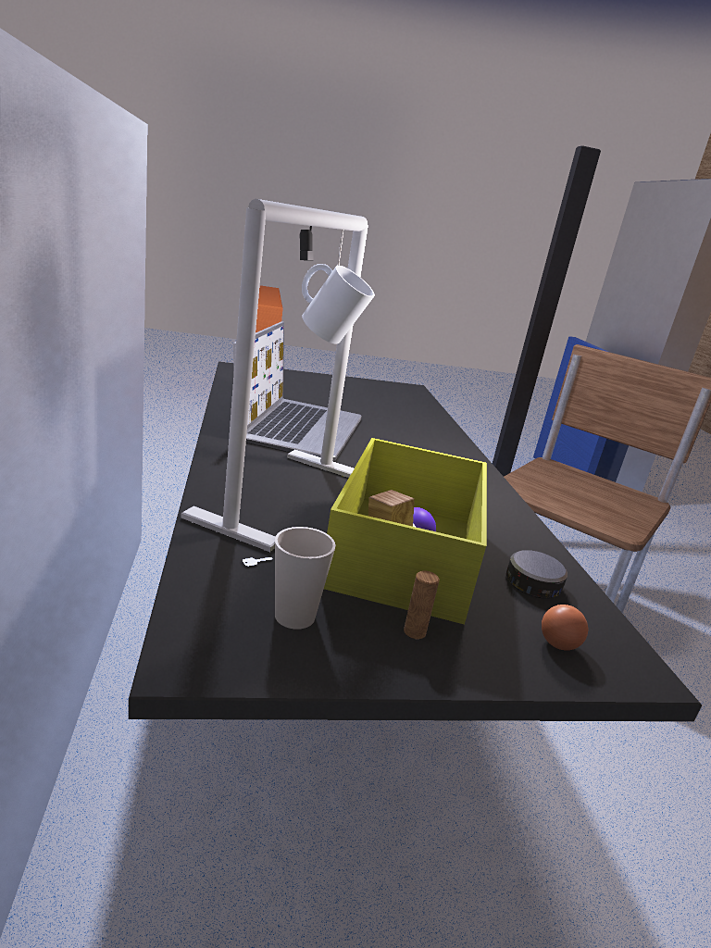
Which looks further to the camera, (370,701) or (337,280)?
(337,280)

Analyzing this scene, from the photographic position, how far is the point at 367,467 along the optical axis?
1.02 m

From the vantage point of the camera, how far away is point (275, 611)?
735 millimetres

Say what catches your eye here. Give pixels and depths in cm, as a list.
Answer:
- cube (392, 507): 78.1 cm
- cup (300, 574): 68.5 cm

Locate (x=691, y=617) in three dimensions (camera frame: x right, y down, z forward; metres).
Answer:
(1.193, 0.512, 2.127)

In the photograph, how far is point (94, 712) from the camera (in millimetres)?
1360

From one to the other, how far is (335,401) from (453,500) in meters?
0.29

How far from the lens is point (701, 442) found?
170.97 inches

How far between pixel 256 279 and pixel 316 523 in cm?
39.9

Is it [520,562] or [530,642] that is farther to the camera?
[520,562]

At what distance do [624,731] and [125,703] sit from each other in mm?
1258

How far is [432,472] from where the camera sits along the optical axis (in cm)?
103.3

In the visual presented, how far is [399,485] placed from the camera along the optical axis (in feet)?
3.46

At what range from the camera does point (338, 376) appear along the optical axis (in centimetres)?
110.8

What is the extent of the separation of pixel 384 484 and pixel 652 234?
2.47m

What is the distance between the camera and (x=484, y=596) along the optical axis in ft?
2.81

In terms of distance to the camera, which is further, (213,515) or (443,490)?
(443,490)

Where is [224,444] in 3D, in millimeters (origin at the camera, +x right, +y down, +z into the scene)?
(-267, -60, 1221)
